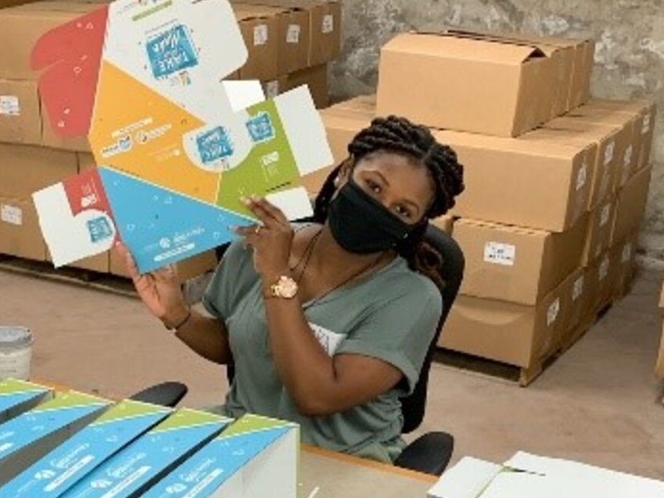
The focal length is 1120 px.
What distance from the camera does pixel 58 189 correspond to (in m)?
1.58

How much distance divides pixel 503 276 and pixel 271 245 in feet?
6.79

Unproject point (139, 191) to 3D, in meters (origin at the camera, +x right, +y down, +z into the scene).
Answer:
(-0.27, -0.08, 1.57)

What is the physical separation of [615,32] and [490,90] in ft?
4.52

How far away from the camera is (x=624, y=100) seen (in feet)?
15.5

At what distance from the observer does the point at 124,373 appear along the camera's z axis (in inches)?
151

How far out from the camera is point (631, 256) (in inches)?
190

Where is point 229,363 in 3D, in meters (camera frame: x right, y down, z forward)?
(-0.20, 0.22, 2.17)

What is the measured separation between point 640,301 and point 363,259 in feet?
10.2

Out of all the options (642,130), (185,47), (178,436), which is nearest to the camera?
(178,436)

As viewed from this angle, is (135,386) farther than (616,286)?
No

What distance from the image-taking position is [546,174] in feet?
11.7

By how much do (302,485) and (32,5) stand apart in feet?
11.4

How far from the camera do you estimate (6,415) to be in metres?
1.30

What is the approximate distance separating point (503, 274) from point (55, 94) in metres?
2.40

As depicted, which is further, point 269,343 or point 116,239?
point 269,343

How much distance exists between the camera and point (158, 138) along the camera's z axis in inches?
61.0

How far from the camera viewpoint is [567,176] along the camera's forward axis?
3.54 metres

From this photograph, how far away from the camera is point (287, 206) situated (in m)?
1.62

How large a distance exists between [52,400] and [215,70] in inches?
19.4

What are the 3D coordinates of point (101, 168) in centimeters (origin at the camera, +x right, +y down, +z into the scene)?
(-32, -11, 155)

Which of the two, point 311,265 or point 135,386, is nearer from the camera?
point 311,265

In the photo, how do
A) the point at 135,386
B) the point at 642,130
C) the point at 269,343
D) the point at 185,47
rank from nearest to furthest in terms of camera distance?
the point at 185,47, the point at 269,343, the point at 135,386, the point at 642,130
